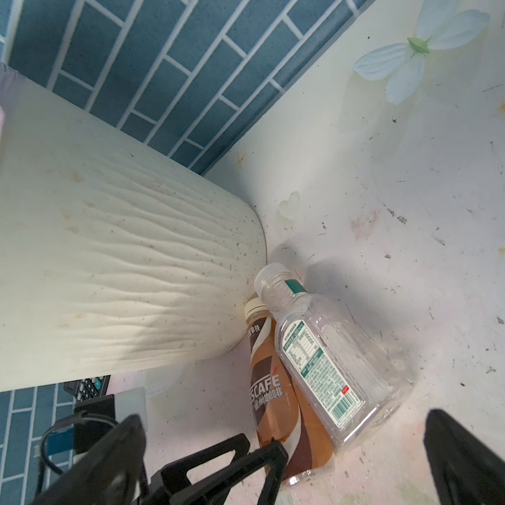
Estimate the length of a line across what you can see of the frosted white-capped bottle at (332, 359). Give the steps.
Real size ≈ 15.8 cm
Opposite edges: (267, 265), (377, 423)
Size in the image = √((377 − 267)² + (423 − 265)²) = 193 px
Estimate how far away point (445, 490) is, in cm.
8.2
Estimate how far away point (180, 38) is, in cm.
33.6
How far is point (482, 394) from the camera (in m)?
0.197
